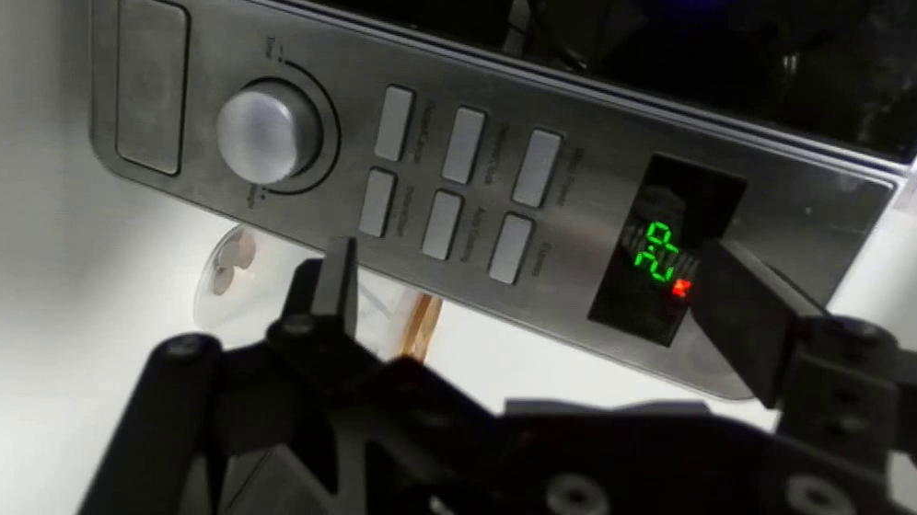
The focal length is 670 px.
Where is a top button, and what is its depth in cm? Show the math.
Location: (539, 167)
Opposite edges: (525, 204), (548, 131)
Apparent size = sqrt((548 - 525)**2 + (204 - 131)**2) = 77 px
True size ~ 2.3 cm
Distance from the camera = focal length * true size / apparent size = 670 * 2.3 / 77 = 20.0 cm
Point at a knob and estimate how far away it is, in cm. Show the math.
Location: (267, 131)
Opposite edges: (227, 165), (310, 100)
Apparent size = sqrt((310 - 227)**2 + (165 - 100)**2) = 105 px
True size ~ 3.6 cm
Distance from the camera = focal length * true size / apparent size = 670 * 3.6 / 105 = 23.0 cm
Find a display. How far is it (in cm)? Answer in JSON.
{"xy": [658, 249], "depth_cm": 19.2}
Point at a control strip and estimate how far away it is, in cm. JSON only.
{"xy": [493, 195], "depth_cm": 20.3}
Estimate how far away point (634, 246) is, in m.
0.194
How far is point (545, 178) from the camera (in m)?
0.195
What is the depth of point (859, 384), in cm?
9.9
